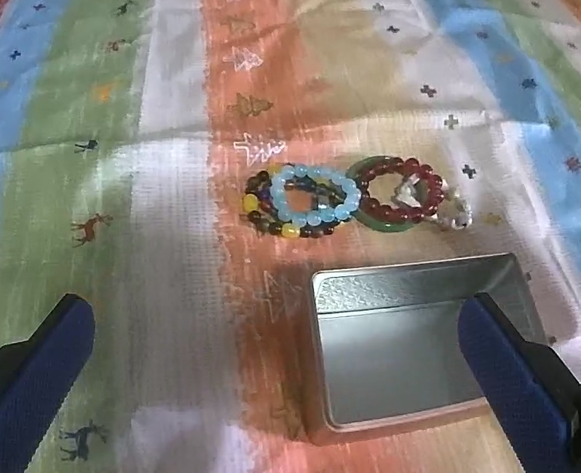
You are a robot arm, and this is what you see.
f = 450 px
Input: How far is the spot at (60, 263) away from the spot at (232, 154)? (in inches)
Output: 6.5
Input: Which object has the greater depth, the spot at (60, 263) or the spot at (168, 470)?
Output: spot at (60, 263)
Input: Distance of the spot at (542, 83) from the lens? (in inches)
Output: 18.3
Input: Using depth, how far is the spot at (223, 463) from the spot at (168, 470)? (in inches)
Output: 1.3
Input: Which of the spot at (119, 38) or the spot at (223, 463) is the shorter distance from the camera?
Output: spot at (223, 463)
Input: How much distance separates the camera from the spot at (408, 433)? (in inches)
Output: 10.5
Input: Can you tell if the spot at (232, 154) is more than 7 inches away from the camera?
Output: Yes.
